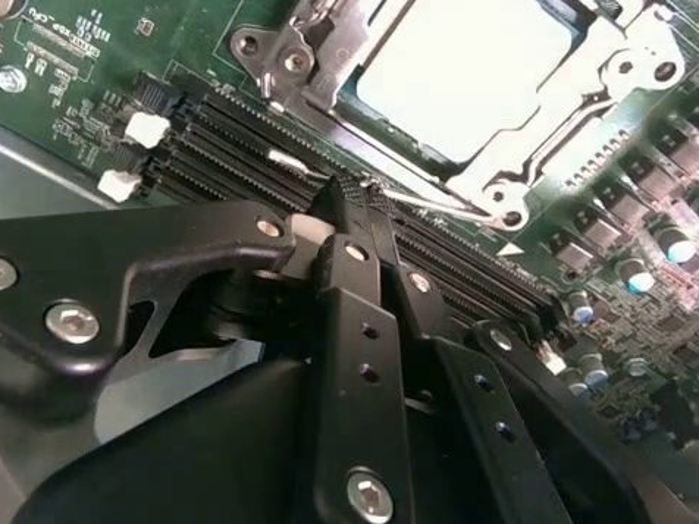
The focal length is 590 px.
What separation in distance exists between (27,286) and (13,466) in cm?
2.1

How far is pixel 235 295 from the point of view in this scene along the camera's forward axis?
0.351ft

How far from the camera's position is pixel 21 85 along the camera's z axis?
157 millimetres

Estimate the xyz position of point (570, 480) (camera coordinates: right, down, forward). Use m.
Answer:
(0.036, 0.036, 0.098)

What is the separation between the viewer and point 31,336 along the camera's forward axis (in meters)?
0.063

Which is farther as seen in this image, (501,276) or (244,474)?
(501,276)

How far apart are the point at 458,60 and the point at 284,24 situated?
0.150ft

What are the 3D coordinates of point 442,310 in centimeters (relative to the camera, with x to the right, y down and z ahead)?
(1.9, 1.0, 12.0)

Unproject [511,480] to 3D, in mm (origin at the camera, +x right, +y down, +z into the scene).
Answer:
(20, 28, 76)

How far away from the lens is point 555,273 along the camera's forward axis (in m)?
0.196

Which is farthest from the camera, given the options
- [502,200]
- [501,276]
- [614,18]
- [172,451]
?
[501,276]

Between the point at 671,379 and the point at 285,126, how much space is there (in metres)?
0.172

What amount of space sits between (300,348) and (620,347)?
0.159m

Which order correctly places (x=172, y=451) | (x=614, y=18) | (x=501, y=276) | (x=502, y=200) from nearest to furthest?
(x=172, y=451)
(x=614, y=18)
(x=502, y=200)
(x=501, y=276)

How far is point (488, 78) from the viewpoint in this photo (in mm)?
149

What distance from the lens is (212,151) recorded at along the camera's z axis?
168 mm

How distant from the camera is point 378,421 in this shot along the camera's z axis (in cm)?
7.5

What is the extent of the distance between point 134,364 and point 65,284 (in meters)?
0.024

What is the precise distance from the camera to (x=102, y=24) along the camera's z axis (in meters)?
0.148

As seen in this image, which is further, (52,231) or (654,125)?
(654,125)

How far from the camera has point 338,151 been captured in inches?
6.68

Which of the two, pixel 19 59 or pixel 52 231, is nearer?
pixel 52 231

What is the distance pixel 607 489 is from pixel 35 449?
3.22 inches
